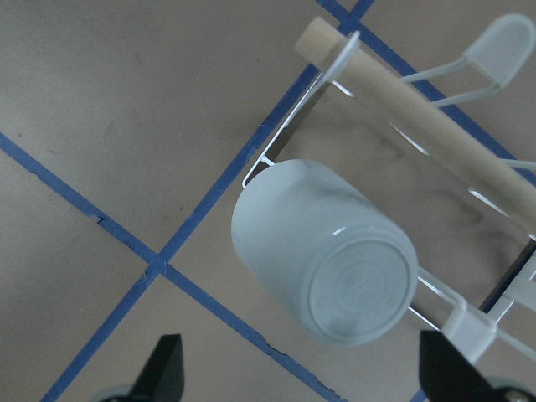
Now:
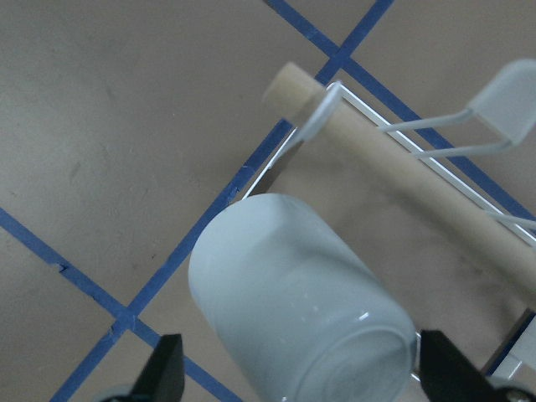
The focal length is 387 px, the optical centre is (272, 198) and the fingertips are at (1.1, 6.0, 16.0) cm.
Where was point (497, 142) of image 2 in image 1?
[487, 87]
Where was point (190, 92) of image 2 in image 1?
[212, 56]
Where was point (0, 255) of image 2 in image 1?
[43, 209]
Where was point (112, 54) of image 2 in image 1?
[139, 21]
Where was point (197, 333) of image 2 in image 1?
[222, 277]
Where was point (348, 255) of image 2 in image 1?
[360, 196]
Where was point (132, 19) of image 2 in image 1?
out of view
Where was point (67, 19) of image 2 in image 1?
out of view
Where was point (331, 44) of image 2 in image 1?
[342, 10]
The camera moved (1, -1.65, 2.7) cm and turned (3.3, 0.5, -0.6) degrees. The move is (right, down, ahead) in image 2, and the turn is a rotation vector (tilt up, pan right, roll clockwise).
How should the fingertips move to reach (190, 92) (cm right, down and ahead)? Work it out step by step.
Match in image 1: (212, 56)
Lens distortion: small
Without the rotation = (212, 56) rotated by (-3.3, -0.5, 0.6) degrees = (211, 80)
Disparity in x = 211 - 190 = 21 px
Pixels from centre = 211 - 272 = -61 px
Depth = (focal length * move right - pixels from centre * move ahead) / disparity = (387 * 1 - (-61) * 2.7) / 21 = (387 - (-164.7)) / 21 = 551.7 / 21 = 26.3 cm
Right of the camera = (x - centre x) * depth / focal length = (190 - 272) * 26.3 / 387 = -5.6 cm
Down from the camera = (y - centre y) * depth / focal length = (92 - 198) * 26.3 / 387 = -7.2 cm
Offset = (right, down, depth) - fingertips = (-5.6, -7.2, 26.3) - (1.1, 6.0, 16.0) = (-6.7, -13.2, 10.3) cm
Between the fingers? no
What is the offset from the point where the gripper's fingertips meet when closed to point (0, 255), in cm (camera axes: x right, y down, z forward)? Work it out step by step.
Match in image 1: (43, 209)
Lens distortion: small
Without the rotation = (43, 209) rotated by (-3.3, -0.5, 0.6) degrees = (37, 229)
Disparity in x = 37 - 0 = 37 px
Pixels from centre = 37 - 272 = -235 px
Depth = (focal length * move right - pixels from centre * move ahead) / disparity = (387 * 1 - (-235) * 2.7) / 37 = (387 - (-634.5)) / 37 = 1021.5 / 37 = 27.6 cm
Right of the camera = (x - centre x) * depth / focal length = (0 - 272) * 27.6 / 387 = -19.4 cm
Down from the camera = (y - centre y) * depth / focal length = (255 - 198) * 27.6 / 387 = 4.1 cm
Offset = (right, down, depth) - fingertips = (-19.4, 4.1, 27.6) - (1.1, 6.0, 16.0) = (-20.5, -1.9, 11.6) cm
Between the fingers? no
